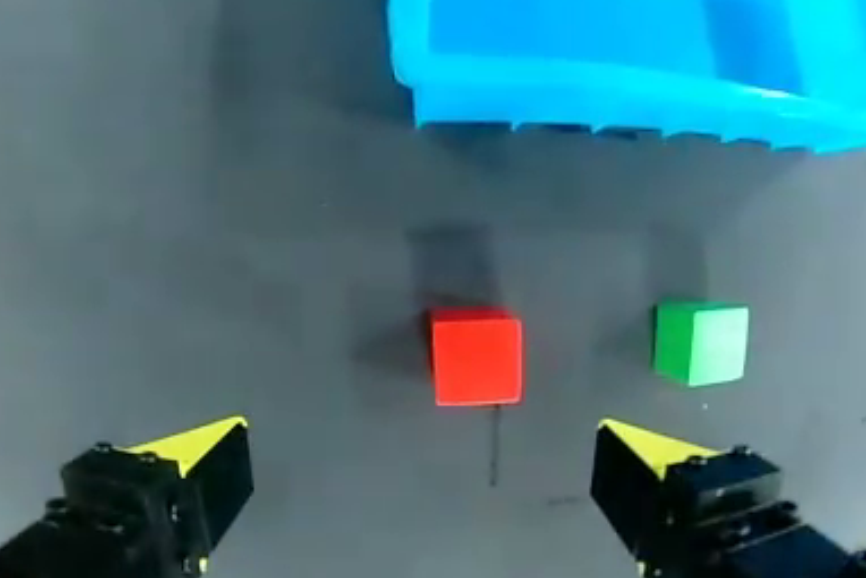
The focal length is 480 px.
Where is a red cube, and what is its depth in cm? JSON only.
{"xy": [479, 357], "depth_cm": 15.5}
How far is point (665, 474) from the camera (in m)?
0.070
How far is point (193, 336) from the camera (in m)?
0.180
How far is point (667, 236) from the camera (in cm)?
18.4
